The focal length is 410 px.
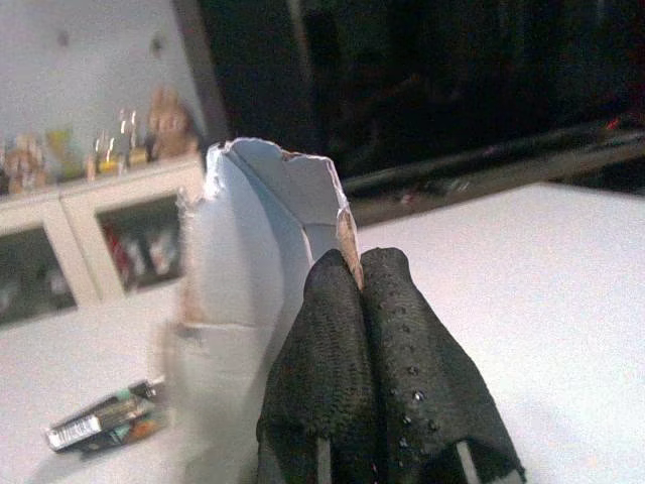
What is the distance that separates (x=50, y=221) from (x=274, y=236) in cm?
109.4

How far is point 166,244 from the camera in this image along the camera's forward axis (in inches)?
45.26

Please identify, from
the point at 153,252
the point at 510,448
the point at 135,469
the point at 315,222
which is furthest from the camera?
the point at 153,252

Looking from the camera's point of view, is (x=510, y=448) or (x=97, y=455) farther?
(x=97, y=455)

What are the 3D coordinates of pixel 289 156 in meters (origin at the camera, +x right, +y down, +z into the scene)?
(-0.011, -0.026, 0.122)

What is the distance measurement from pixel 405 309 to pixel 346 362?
15mm

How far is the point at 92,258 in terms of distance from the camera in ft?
3.42

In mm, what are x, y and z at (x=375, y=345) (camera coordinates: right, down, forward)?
(8, 16, 65)

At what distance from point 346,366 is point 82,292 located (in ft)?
3.90

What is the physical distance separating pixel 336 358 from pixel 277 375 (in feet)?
0.04

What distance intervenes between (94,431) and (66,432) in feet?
0.07

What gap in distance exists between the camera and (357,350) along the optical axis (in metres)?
0.06

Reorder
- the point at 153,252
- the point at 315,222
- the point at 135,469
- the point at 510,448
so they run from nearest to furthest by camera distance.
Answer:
1. the point at 510,448
2. the point at 315,222
3. the point at 135,469
4. the point at 153,252

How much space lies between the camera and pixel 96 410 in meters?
0.31

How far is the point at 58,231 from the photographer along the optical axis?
1013 millimetres

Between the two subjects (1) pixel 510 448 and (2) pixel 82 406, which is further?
(2) pixel 82 406

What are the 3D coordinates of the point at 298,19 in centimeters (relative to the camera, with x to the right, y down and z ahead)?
(-7.3, -58.7, 107.0)

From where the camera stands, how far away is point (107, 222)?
1065 millimetres

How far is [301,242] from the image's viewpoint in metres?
0.14

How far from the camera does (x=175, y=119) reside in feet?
4.04

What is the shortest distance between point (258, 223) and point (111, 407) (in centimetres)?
26.4

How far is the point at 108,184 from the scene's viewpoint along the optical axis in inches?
39.73

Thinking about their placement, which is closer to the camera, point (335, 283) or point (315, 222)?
point (335, 283)
